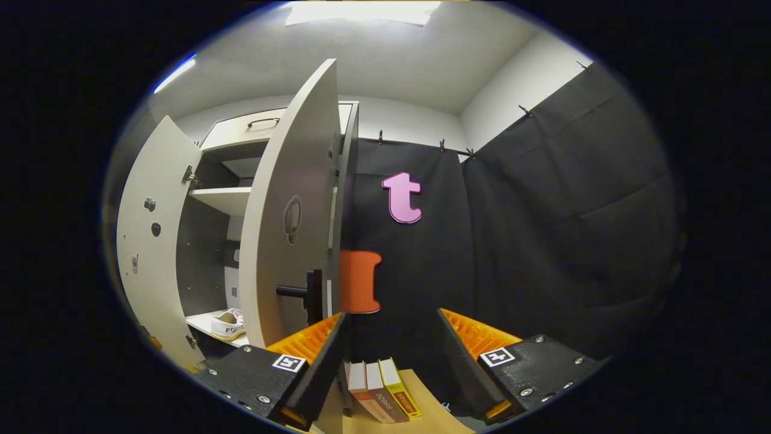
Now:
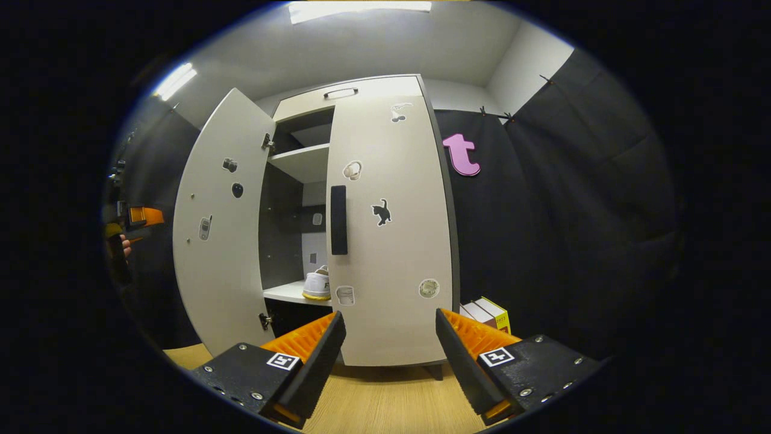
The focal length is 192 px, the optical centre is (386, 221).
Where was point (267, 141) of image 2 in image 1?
[188, 175]
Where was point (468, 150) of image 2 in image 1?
[412, 193]
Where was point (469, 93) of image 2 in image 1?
[437, 122]
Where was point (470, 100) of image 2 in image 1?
[434, 130]
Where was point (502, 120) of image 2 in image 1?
[462, 158]
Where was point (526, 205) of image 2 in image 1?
[468, 260]
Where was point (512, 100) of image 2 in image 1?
[481, 133]
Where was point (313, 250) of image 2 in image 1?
[234, 284]
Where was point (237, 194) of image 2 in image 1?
[156, 233]
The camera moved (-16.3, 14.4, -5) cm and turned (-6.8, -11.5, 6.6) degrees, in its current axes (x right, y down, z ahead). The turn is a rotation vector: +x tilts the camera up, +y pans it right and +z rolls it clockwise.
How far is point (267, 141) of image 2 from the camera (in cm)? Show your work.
In image 1: (188, 175)
Lens distortion: too large to triangulate
Estimated depth ≈ 46.7 cm
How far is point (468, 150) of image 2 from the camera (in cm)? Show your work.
In image 1: (412, 193)
Lens distortion: too large to triangulate
Estimated depth ≈ 89.6 cm
